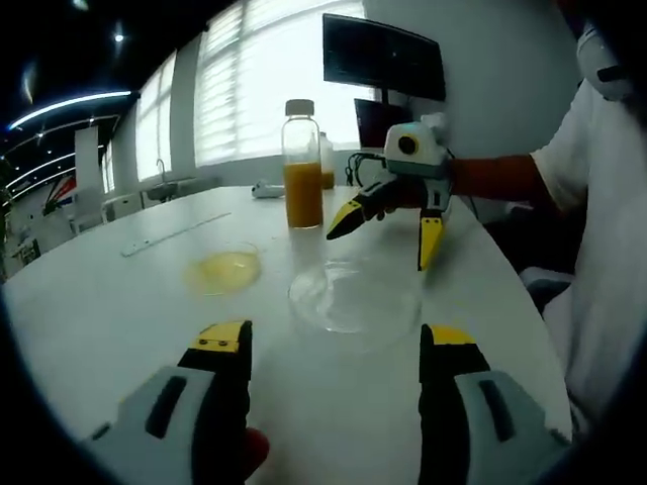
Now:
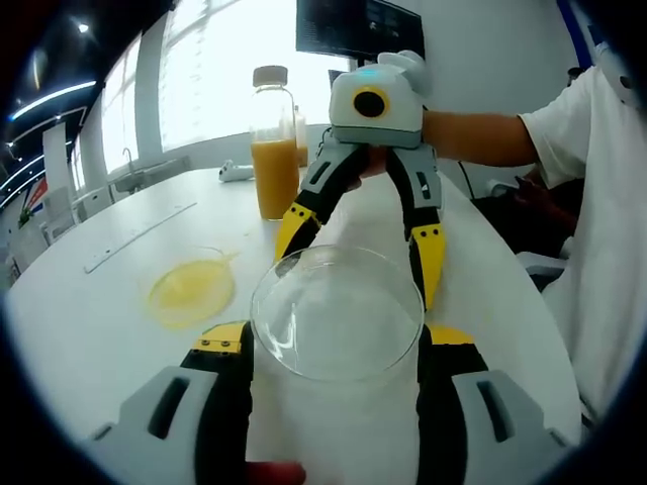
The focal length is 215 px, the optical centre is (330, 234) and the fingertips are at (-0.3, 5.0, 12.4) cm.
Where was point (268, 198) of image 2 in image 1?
[295, 210]
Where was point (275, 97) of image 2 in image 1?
[303, 126]
